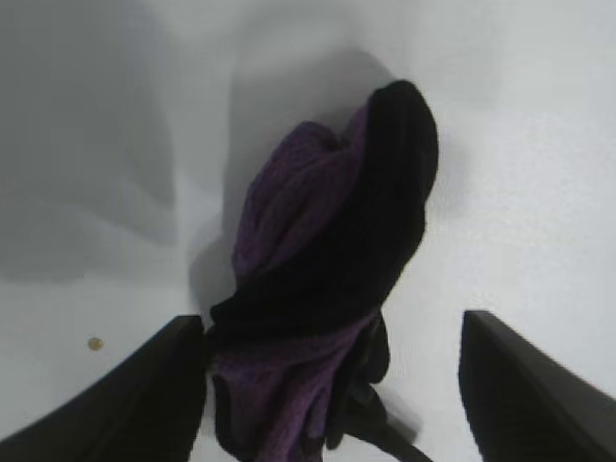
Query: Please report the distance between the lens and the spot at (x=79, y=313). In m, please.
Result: 0.16 m
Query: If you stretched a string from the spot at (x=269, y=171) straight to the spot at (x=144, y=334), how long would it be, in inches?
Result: 3 in
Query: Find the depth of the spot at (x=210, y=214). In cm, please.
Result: 16 cm
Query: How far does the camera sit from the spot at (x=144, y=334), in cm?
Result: 17 cm
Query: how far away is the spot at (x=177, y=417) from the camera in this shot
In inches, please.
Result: 4 in
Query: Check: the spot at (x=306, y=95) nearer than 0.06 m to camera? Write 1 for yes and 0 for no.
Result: 0
